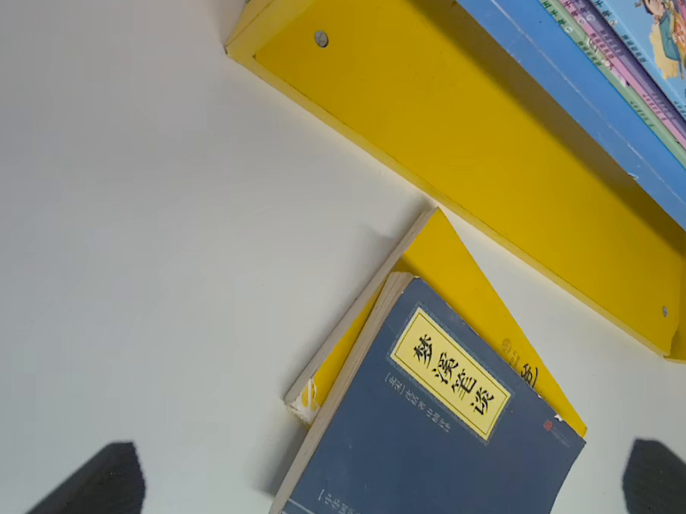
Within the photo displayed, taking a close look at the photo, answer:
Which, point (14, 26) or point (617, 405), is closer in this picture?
point (14, 26)

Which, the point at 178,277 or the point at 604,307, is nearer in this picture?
the point at 178,277

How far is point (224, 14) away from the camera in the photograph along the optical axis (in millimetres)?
265

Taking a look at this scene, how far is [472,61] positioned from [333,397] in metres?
0.243

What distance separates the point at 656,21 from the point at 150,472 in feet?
0.919

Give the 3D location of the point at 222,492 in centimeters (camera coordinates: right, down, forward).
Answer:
(-5.5, 10.2, 26.3)

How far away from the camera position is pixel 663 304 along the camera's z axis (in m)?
0.497

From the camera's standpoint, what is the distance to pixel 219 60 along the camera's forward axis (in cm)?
26.3

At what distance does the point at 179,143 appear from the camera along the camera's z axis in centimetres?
25.1

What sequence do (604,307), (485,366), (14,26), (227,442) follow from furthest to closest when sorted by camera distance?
(604,307) → (485,366) → (227,442) → (14,26)

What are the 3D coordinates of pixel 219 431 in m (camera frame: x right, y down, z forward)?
(-0.058, 0.076, 0.262)

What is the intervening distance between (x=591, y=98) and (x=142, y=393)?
0.753 ft

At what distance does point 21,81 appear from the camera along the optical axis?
0.217 metres

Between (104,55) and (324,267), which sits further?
(324,267)

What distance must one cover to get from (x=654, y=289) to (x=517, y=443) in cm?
25.8

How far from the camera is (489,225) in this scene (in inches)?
14.39

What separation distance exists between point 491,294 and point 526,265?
2.42 inches

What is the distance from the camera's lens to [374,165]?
1.041ft

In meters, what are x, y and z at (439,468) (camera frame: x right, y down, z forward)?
(0.057, 0.112, 0.309)

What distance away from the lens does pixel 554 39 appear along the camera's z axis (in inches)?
7.40

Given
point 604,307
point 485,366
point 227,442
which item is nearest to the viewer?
point 227,442

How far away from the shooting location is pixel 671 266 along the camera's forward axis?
0.512 m

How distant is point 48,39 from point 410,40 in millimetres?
211
